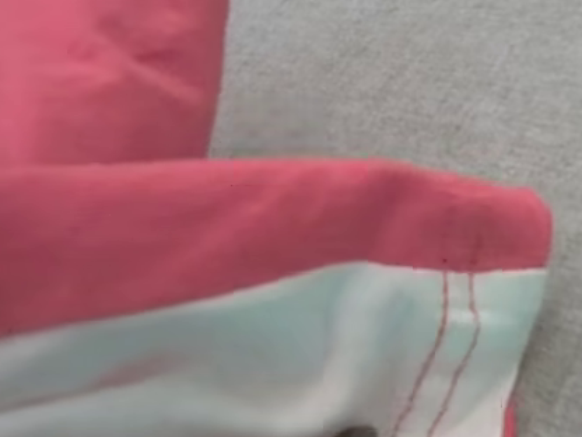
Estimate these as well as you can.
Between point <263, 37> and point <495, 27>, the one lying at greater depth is point <263, 37>.
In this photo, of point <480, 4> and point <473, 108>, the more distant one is point <480, 4>.
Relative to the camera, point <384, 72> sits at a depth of 18.7 cm.
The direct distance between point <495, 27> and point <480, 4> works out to 1.3 cm.
